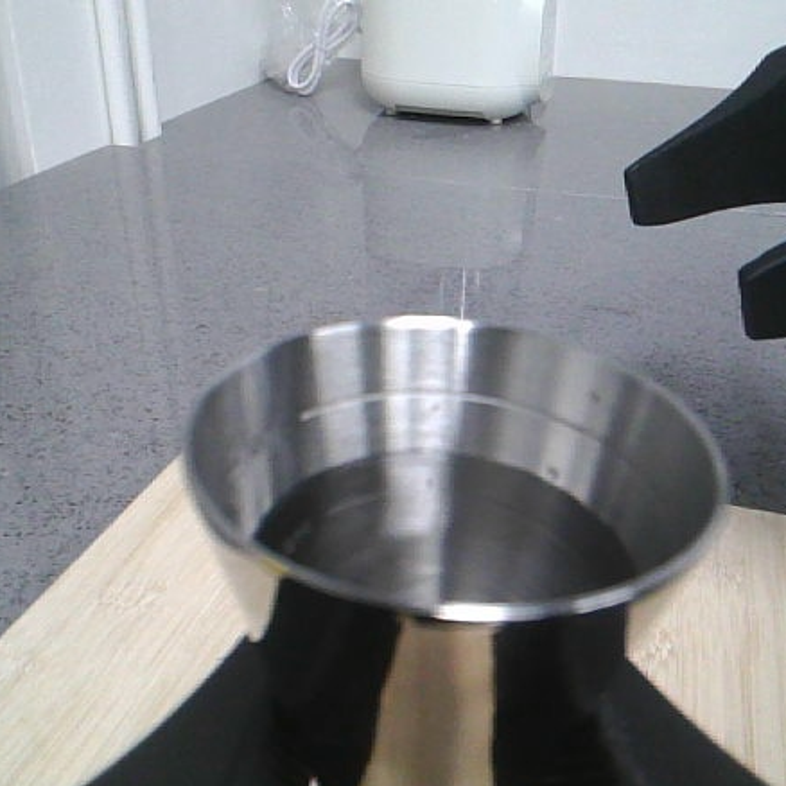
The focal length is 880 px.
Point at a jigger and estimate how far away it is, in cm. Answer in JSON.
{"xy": [451, 497], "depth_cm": 10.8}
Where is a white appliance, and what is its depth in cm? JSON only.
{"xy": [458, 58], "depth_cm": 94.8}
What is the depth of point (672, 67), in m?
1.238
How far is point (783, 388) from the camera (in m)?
0.470
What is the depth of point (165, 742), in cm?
7.6
